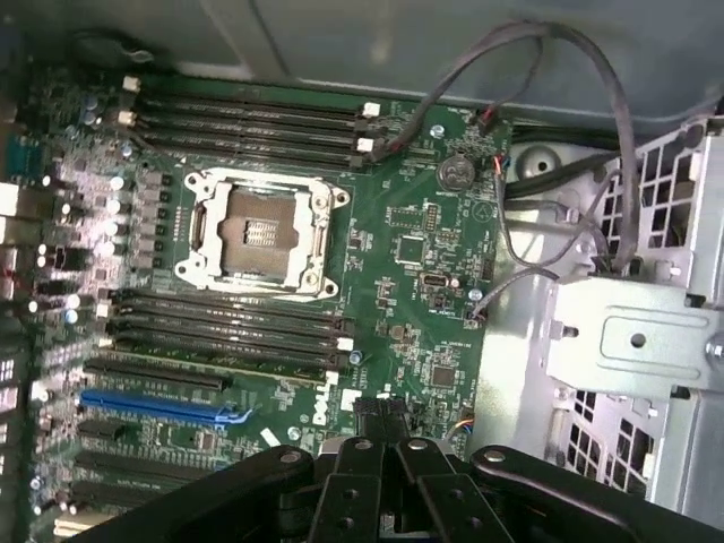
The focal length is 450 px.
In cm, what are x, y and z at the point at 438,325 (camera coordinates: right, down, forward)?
(4.8, 3.0, 27.4)

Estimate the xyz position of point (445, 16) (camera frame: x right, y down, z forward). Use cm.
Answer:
(3.6, -11.0, 18.7)

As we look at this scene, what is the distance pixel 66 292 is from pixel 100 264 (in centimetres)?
3.0

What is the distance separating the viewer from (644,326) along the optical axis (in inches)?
7.42

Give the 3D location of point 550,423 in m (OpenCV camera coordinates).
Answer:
(0.123, 0.095, 0.286)

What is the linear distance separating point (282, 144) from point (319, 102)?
0.113ft

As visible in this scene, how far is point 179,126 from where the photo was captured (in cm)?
27.7

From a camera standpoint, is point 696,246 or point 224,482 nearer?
point 224,482

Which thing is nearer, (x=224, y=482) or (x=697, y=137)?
(x=224, y=482)

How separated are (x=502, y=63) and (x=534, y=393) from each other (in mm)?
197

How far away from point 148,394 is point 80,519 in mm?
89

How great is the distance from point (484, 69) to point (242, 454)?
266 mm

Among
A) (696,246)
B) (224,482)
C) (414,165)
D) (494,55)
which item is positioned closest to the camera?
(224,482)

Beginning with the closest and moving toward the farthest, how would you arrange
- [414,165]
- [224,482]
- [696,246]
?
[224,482]
[696,246]
[414,165]

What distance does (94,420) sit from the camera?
28.7 cm

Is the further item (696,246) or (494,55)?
(494,55)

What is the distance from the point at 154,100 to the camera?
27.7 cm

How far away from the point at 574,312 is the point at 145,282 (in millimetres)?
248

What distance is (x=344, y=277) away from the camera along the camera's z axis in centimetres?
27.6

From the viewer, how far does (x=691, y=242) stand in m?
0.191

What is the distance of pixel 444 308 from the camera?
27.3 centimetres

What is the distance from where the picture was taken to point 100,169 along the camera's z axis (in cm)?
28.3

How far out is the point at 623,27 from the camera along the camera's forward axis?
176 millimetres
